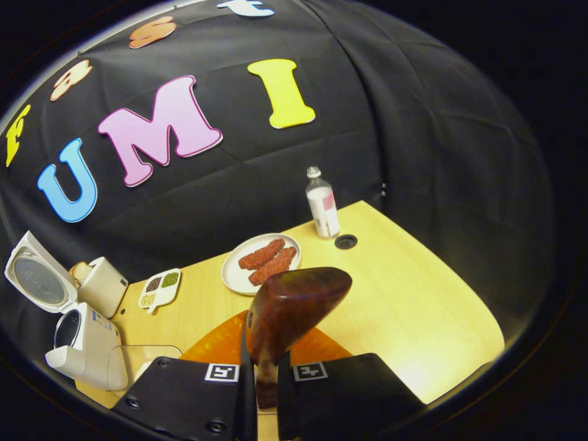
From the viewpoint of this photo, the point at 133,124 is 38.5 cm away.
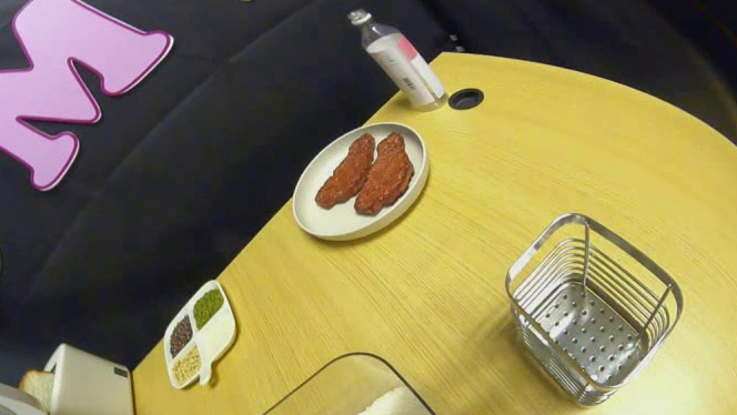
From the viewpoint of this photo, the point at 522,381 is 23.1 cm away.
